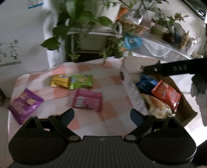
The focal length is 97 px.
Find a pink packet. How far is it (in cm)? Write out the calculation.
Pixel: (87, 100)
Endpoints: (73, 97), (102, 102)
Apparent size = sqrt((102 - 73)**2 + (102 - 97)**2) = 29 px
Actual size ~ 8.7 cm
Depth = focal length * actual size / apparent size = 97 * 8.7 / 29 = 29.1 cm
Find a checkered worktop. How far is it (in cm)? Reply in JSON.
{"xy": [114, 116], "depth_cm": 26.0}
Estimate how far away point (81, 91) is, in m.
0.297
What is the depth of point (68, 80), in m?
0.324
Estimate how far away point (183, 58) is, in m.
0.506
